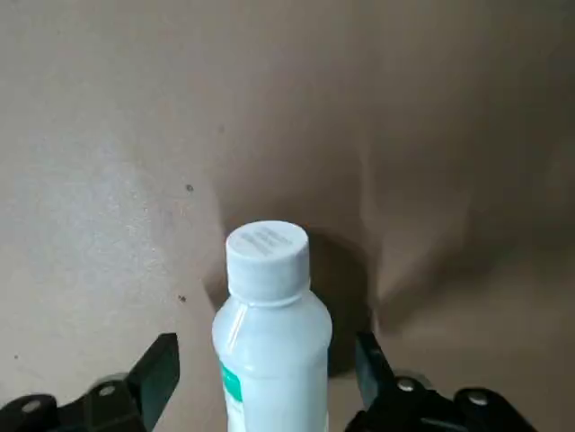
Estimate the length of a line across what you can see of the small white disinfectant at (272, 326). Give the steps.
Actual size ≈ 4.4 cm
Edges: (212, 326), (331, 326)
Size in the image = 331 - 212 = 119 px
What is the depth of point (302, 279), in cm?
11.8
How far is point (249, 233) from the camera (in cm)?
12.3
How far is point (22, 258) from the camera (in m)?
0.163
